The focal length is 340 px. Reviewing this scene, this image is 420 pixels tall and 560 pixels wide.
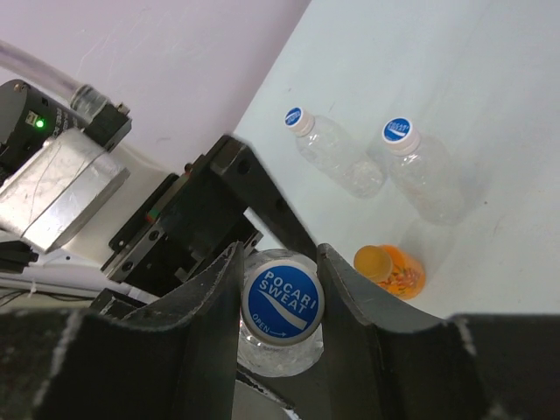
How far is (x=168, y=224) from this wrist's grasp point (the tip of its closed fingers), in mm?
65

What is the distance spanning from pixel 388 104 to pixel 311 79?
20.6cm

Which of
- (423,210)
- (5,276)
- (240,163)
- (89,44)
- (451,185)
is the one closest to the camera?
(240,163)

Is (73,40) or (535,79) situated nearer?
(535,79)

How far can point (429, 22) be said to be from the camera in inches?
23.13

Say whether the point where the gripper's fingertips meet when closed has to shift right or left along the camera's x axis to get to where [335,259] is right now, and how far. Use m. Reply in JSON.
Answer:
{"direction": "right", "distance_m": 0.019}

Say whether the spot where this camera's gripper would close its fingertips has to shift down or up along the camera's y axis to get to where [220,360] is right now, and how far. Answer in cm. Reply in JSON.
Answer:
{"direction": "down", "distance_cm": 2.2}

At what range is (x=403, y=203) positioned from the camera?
0.513m

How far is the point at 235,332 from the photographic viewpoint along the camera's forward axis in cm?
11.5

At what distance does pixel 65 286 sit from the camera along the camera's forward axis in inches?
30.60

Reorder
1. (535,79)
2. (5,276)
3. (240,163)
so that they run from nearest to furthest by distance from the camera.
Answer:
1. (240,163)
2. (535,79)
3. (5,276)

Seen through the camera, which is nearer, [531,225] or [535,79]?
[531,225]

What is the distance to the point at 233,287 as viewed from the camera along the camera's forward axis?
0.110 metres

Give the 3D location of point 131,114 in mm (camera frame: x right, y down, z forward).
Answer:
(-325, -209, 725)

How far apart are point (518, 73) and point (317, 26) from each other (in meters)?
0.451

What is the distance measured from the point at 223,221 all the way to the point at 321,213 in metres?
0.413

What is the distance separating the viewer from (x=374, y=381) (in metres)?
0.060

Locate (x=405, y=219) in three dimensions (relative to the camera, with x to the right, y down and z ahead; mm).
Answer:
(180, 10, 504)

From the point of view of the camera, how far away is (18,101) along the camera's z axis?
0.167 metres

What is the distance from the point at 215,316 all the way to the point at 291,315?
0.128 feet

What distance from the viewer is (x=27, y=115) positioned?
0.166 meters

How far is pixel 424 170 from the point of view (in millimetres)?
343

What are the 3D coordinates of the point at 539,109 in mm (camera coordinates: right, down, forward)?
(333, -133, 440)

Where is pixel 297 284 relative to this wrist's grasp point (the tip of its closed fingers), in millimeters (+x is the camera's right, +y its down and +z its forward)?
(6, 8, -30)

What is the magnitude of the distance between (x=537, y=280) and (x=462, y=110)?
10.13 inches

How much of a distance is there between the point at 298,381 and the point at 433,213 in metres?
0.320

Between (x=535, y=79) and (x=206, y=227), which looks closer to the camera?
(x=206, y=227)
